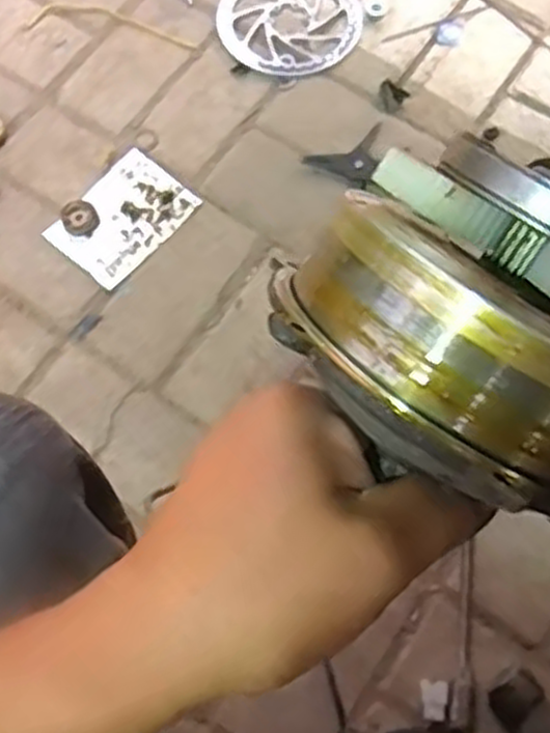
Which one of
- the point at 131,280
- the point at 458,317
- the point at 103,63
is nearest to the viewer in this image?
the point at 458,317

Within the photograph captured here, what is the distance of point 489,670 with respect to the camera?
26.37 inches

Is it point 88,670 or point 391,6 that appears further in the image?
point 391,6

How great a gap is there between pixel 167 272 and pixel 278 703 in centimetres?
39.4

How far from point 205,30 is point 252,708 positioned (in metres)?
0.681

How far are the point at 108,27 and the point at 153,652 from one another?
0.820m

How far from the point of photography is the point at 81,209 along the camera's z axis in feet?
2.582

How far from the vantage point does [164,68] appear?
86.9 centimetres

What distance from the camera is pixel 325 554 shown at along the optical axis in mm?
209

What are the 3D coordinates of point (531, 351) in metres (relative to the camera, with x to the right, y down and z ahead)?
(0.054, -0.003, 0.177)

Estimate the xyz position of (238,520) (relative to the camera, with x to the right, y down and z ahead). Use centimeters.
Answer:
(-1.0, 3.9, 21.0)

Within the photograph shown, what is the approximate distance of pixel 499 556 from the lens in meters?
0.693

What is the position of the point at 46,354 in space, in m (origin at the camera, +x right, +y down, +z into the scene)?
(-0.215, -0.012, 0.757)

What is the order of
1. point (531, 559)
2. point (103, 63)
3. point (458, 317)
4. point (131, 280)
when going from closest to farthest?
point (458, 317)
point (531, 559)
point (131, 280)
point (103, 63)

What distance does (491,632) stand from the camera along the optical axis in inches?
26.82

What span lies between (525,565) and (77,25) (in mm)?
707

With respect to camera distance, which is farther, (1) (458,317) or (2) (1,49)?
(2) (1,49)

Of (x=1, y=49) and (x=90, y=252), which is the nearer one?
(x=90, y=252)

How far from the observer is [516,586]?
0.690 m

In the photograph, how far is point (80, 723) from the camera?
0.205 m

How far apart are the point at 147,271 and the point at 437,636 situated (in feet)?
1.360

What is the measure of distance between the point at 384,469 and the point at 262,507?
4.3 centimetres

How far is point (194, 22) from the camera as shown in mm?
886
